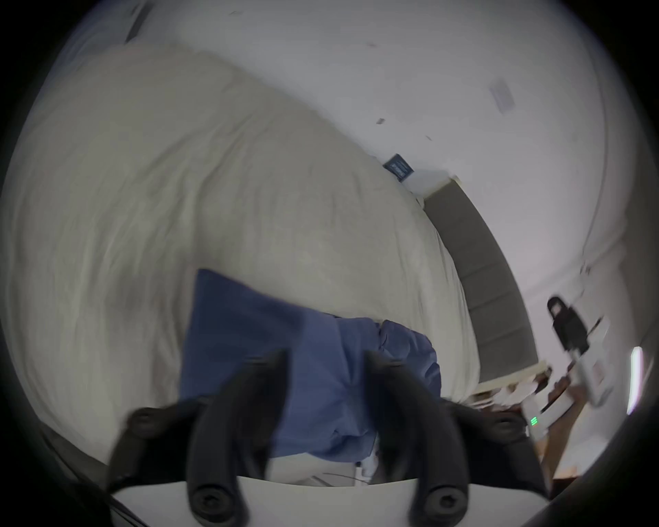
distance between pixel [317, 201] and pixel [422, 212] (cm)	92.3
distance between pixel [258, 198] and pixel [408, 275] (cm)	40.6
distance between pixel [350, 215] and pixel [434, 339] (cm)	39.0
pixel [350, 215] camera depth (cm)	40.5
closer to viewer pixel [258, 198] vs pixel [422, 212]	pixel [258, 198]
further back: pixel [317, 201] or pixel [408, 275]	pixel [408, 275]
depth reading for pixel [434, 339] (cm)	45.4
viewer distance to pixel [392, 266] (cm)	44.4
